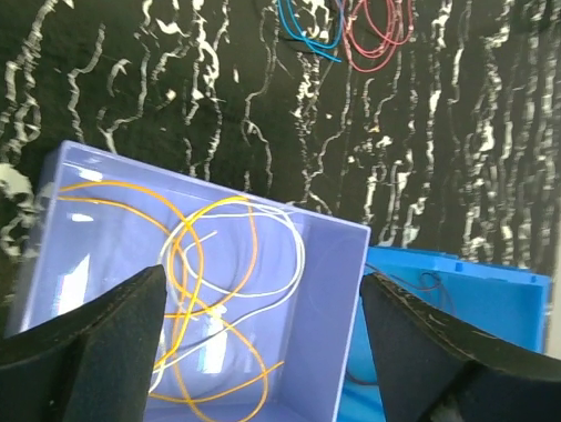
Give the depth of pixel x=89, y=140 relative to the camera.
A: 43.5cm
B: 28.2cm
B

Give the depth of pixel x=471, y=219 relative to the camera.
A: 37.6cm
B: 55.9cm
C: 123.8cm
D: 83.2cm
B

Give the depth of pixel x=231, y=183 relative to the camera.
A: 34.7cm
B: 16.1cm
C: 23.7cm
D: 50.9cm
A

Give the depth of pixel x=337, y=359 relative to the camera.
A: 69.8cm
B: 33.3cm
B

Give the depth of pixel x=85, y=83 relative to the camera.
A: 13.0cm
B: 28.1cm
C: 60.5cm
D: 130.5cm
B

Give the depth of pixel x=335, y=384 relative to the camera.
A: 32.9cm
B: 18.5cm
A

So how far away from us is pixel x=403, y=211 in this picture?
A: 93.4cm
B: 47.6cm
B

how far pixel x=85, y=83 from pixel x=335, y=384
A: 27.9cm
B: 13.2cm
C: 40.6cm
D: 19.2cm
A

